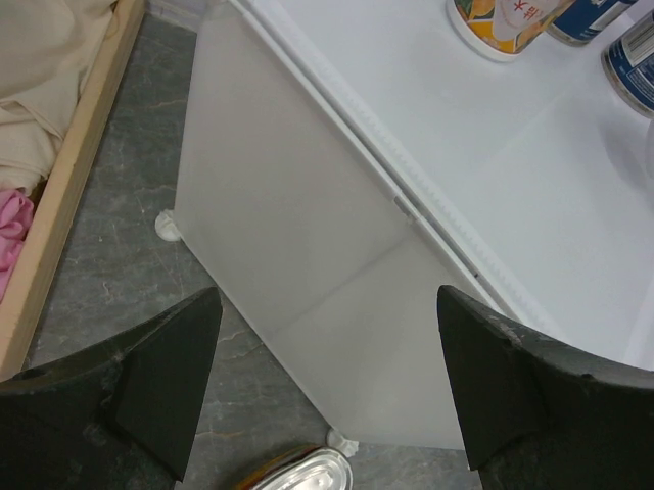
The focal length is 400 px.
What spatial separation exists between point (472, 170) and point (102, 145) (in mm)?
420

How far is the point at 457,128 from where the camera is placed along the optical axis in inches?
8.79

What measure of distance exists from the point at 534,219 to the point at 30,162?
0.415 m

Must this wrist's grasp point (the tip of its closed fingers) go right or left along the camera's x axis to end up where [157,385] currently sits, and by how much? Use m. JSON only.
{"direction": "left", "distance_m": 0.040}

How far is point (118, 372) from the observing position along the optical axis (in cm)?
8.0

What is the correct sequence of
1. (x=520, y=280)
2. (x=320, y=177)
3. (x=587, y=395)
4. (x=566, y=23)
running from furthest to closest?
(x=566, y=23), (x=320, y=177), (x=520, y=280), (x=587, y=395)

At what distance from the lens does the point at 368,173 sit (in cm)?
19.2

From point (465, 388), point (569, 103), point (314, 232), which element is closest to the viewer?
point (465, 388)

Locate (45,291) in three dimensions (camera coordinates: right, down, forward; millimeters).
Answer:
(-266, 44, 364)

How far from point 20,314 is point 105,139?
22.4 centimetres

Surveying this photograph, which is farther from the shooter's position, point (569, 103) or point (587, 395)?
point (569, 103)

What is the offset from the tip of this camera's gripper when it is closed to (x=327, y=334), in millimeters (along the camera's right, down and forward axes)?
(-2, 52, 165)

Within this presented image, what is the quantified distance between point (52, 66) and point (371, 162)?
0.407m

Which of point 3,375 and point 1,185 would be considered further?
point 1,185

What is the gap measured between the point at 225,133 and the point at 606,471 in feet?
0.834

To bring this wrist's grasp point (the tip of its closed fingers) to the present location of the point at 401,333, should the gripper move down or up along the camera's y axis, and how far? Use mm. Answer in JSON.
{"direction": "down", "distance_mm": 35}

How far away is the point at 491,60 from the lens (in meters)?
0.275

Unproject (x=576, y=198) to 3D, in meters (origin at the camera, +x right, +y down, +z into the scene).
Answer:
(0.152, -0.029, 0.246)

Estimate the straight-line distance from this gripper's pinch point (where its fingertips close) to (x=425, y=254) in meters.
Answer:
0.068

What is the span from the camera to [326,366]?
0.350 m

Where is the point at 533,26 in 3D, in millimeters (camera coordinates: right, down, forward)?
(130, -142, 256)

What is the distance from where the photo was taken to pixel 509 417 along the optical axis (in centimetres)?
8.7

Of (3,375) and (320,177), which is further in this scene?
(3,375)

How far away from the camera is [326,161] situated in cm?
20.8

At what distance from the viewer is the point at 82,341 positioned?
1.223 ft

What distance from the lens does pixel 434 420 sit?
0.270 m

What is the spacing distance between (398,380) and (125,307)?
0.283m
